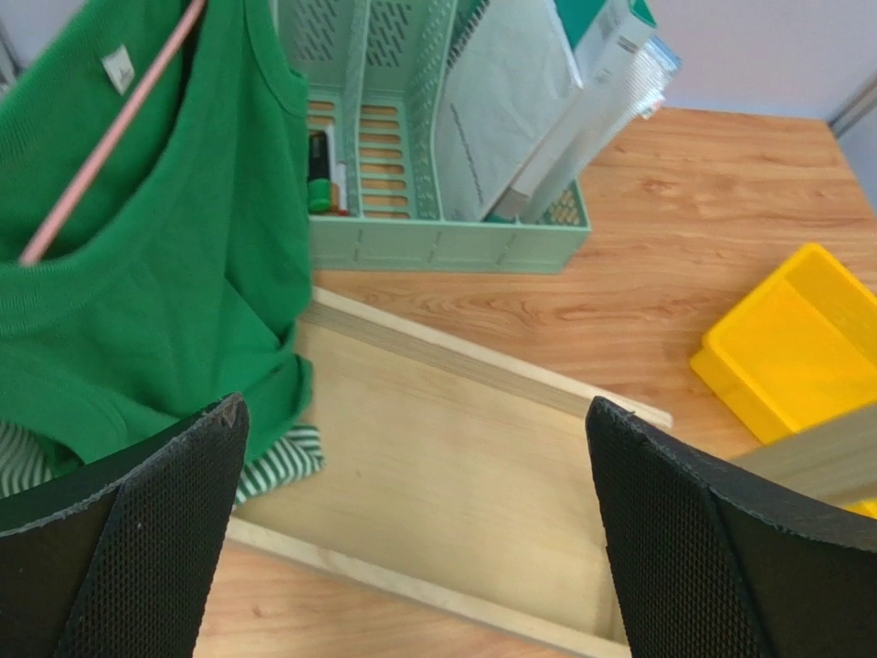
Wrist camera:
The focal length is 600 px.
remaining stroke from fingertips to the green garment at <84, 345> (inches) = 3.2
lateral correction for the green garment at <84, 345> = left
